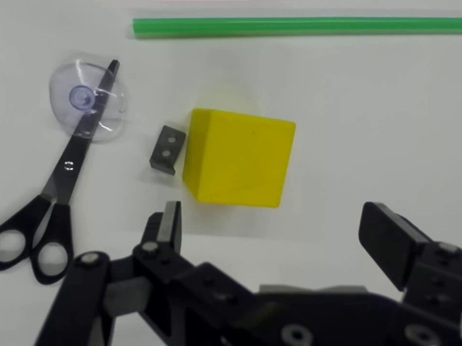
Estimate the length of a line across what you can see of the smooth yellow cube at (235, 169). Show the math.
Real size ≈ 4.8 cm
Edge pixels: (230, 203), (244, 114)
Size in pixels = √((244 − 230)² + (203 − 114)²) = 90 px
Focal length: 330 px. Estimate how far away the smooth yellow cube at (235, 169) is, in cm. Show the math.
Depth = focal length × real size ÷ size in pixels = 330 × 4.8 ÷ 90 = 17.6 cm
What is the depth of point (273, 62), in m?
0.22
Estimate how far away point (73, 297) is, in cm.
8.9
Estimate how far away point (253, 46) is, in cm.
21.5
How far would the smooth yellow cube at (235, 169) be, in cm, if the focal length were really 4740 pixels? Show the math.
Depth = focal length × real size ÷ size in pixels = 4740 × 4.8 ÷ 90 = 252.8 cm
